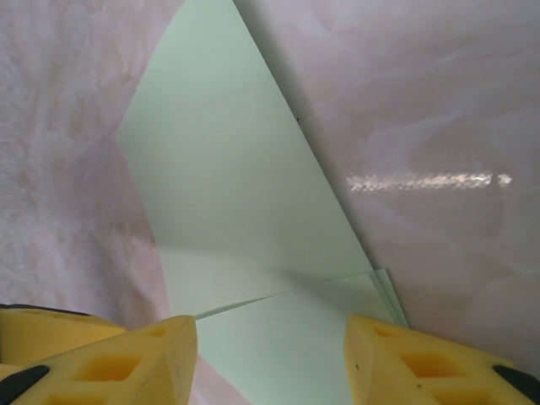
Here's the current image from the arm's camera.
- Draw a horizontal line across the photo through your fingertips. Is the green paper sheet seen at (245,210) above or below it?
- above
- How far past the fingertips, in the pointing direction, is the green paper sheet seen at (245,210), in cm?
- 3.3 cm
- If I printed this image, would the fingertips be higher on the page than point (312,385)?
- yes
